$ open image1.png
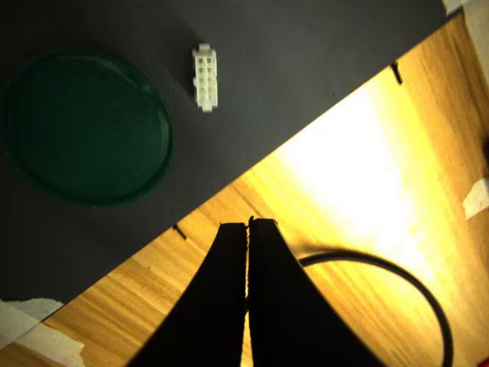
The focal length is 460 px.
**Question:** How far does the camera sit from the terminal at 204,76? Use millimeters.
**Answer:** 208mm.

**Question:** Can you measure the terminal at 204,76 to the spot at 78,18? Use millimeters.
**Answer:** 56mm.

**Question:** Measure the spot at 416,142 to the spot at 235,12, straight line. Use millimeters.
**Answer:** 119mm.

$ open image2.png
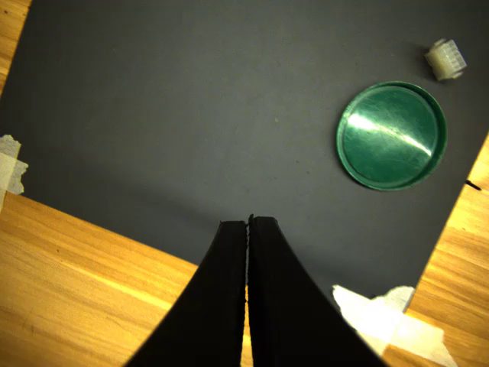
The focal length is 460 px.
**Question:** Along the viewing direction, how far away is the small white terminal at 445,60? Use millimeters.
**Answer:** 329mm.

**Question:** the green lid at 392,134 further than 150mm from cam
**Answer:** Yes.

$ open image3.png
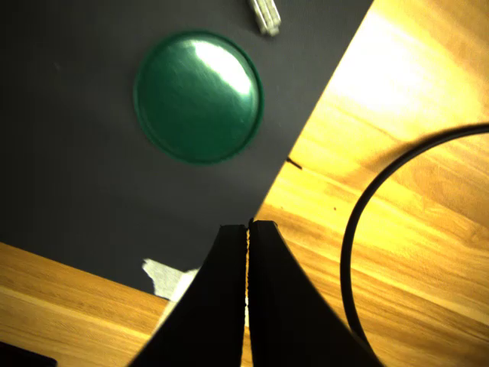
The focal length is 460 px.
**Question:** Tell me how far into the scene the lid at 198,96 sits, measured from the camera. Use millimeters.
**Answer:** 287mm.

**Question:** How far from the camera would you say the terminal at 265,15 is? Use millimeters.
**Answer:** 267mm.

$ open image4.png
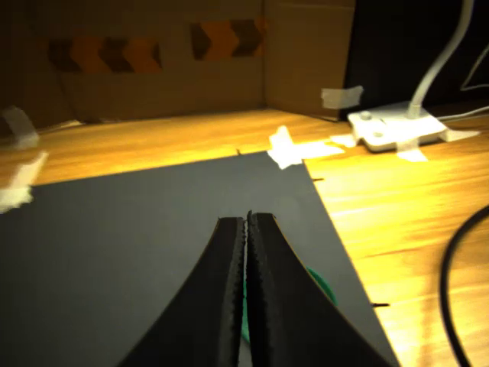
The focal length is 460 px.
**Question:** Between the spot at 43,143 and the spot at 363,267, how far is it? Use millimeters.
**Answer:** 357mm.

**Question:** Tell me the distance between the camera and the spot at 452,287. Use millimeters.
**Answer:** 360mm.

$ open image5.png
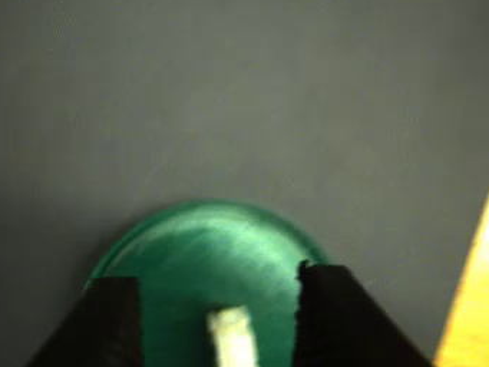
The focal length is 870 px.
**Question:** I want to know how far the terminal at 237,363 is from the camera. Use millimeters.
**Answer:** 184mm.

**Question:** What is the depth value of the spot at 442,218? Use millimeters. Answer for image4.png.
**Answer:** 410mm.

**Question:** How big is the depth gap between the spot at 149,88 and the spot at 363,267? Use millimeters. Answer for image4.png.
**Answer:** 141mm.

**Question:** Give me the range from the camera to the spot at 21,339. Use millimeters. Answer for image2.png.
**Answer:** 398mm.

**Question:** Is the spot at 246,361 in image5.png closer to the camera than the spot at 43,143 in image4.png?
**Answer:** Yes.

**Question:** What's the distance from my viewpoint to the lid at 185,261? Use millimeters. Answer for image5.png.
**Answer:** 204mm.

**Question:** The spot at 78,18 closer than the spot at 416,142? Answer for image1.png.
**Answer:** Yes.

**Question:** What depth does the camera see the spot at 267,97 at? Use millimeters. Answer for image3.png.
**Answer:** 293mm.

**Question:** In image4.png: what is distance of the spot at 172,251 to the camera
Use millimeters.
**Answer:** 387mm.

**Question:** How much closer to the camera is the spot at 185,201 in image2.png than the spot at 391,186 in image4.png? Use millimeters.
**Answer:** 71mm.

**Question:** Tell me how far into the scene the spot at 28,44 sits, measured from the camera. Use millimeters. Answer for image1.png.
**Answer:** 193mm.

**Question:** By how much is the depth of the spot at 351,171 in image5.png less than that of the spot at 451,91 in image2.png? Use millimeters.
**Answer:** 144mm.

